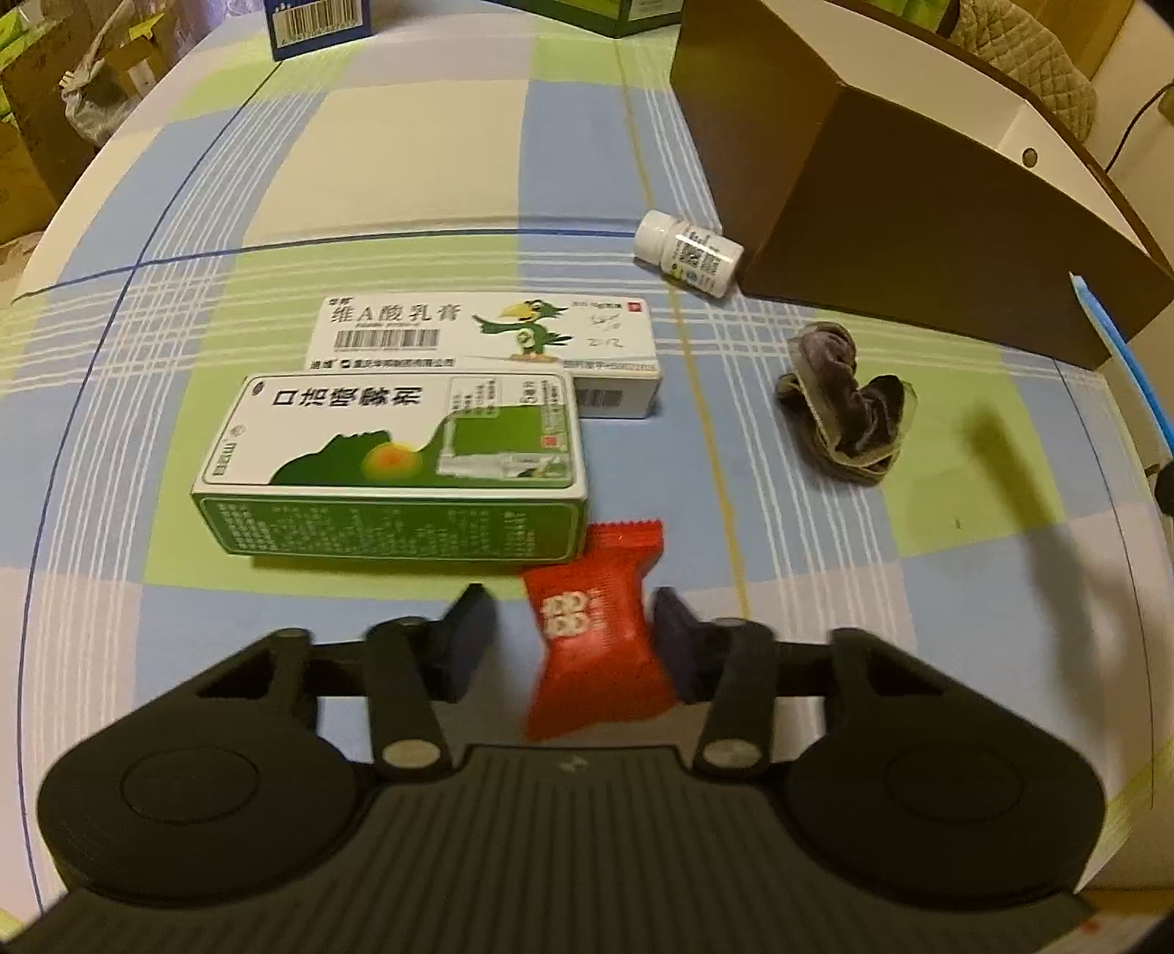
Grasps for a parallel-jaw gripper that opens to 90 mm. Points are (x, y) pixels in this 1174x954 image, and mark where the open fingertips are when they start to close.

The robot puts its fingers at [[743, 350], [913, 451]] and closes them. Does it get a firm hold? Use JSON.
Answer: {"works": true}

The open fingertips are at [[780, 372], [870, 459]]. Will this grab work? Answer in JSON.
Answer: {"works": false, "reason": "too_narrow"}

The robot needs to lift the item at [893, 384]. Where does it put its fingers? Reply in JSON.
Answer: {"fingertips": [[755, 345], [893, 489]]}

